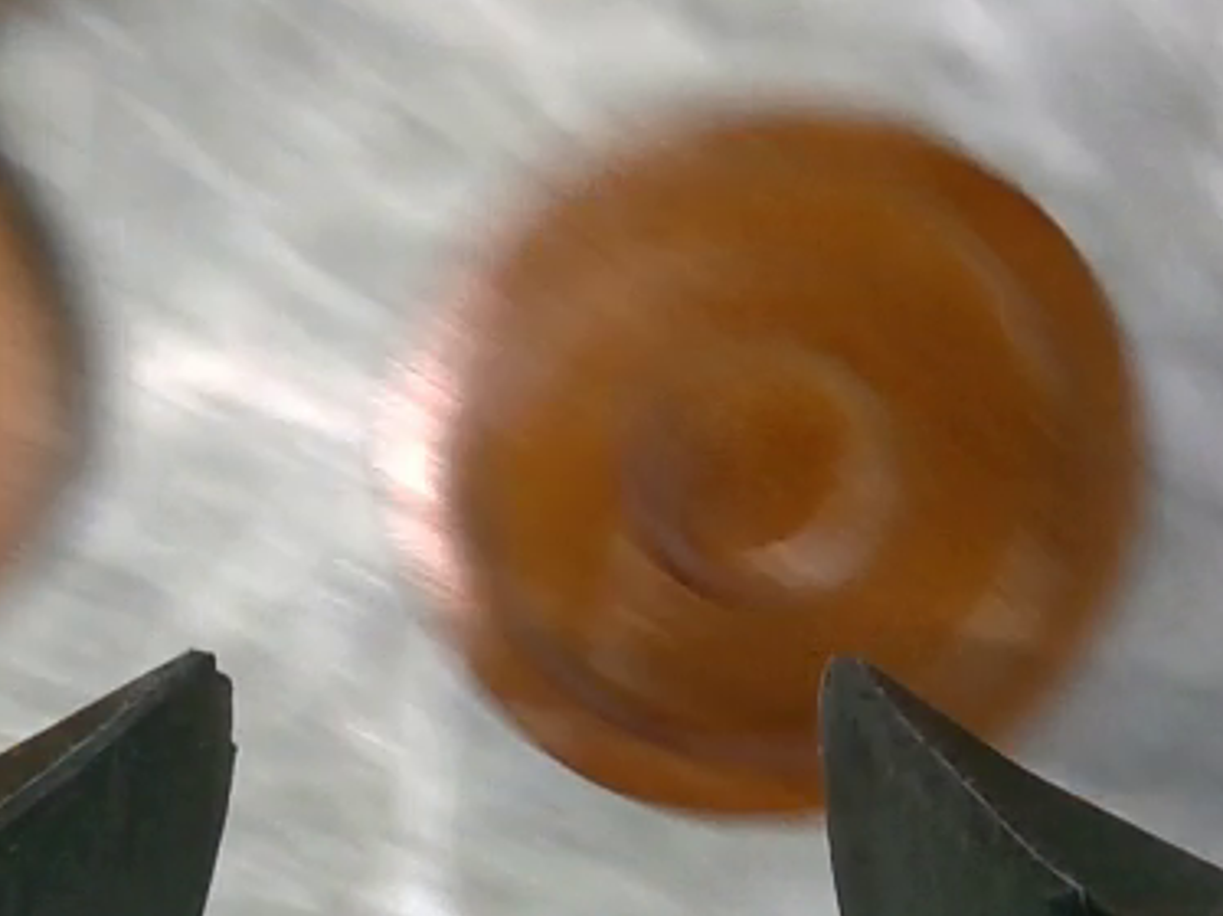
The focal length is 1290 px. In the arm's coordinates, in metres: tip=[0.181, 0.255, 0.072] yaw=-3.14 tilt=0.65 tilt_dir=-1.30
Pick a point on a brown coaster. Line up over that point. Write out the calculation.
Brown coaster: pixel (779, 404)
Spot straight below the gripper: (609, 557)
Offset right in the picture ~ 0.026 m
Offset up in the picture ~ 0.025 m
Picture right, in the arm's axes = (cos(yaw), sin(yaw)) = (cos(-3.14), sin(-3.14)) = (-1.000, -0.002)
Picture up, in the arm's axes = (-sin(yaw), cos(yaw)) = (0.002, -1.000)
Move = offset right * picture right + offset up * picture up = 0.026 * (-1.000, -0.002) + 0.025 * (0.002, -1.000) = (-0.026, -0.025) m
Goal = tip + move = (0.181, 0.255) + (-0.026, -0.025) = (0.155, 0.230) m
Length of the move = sqrt((-0.026)**2 + (-0.025)**2) = 0.036 m
Already lined up (within 0.02 m)? 0.036 >= 0.02, so no
